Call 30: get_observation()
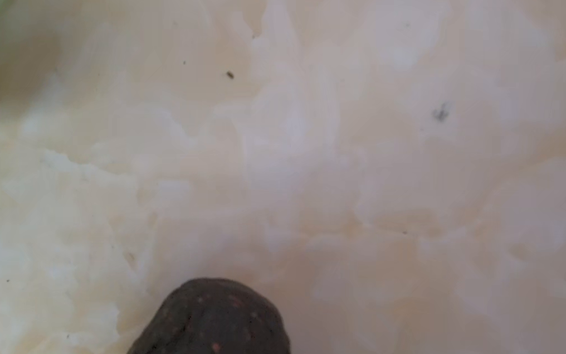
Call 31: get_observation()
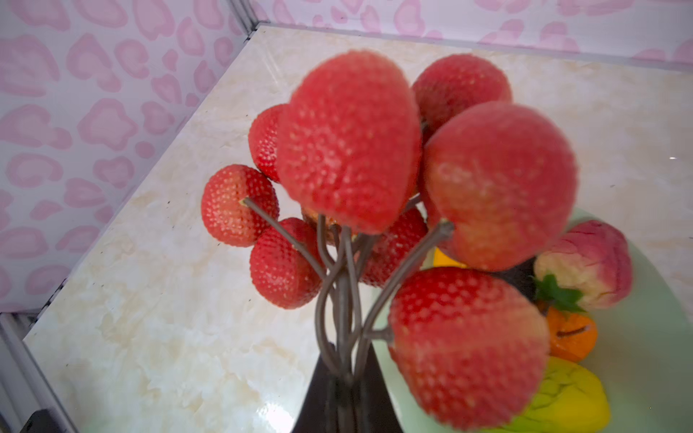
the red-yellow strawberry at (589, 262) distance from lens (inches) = 6.9
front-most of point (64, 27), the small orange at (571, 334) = small orange at (571, 334)
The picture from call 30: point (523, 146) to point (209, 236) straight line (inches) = 3.7
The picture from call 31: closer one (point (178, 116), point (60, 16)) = point (60, 16)
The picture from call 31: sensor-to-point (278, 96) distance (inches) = 17.9
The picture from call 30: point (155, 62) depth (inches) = 4.9
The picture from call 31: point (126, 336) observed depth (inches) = 13.5
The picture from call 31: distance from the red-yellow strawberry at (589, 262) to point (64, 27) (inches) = 28.3
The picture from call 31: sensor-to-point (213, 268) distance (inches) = 13.8
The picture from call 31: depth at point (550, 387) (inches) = 6.7
